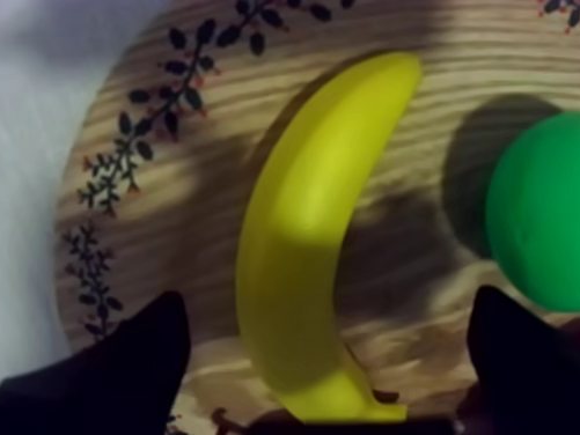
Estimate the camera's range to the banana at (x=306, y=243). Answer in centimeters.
about 13.4 cm
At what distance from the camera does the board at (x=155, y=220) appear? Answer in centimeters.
about 16.3 cm
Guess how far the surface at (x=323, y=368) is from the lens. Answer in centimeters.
about 15.3 cm
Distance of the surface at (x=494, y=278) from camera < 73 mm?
no
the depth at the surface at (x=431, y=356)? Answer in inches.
about 7.5 in
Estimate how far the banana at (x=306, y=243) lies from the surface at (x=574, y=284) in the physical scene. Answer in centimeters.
about 8.5 cm
